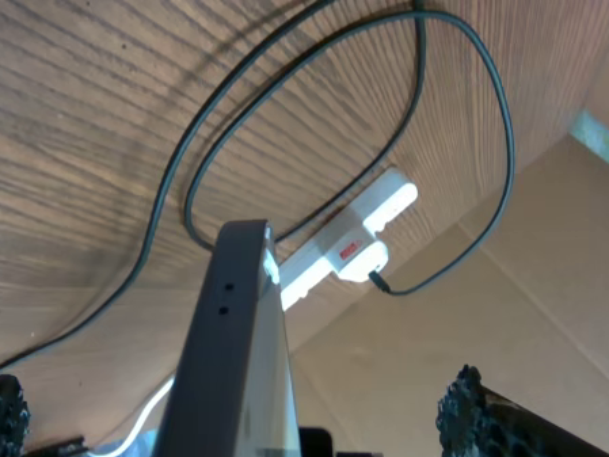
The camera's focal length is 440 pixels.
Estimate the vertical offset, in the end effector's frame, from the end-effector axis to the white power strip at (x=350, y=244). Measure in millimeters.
106 mm down
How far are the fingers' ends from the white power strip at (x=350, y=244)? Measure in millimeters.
326 mm
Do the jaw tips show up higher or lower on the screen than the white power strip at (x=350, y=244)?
lower
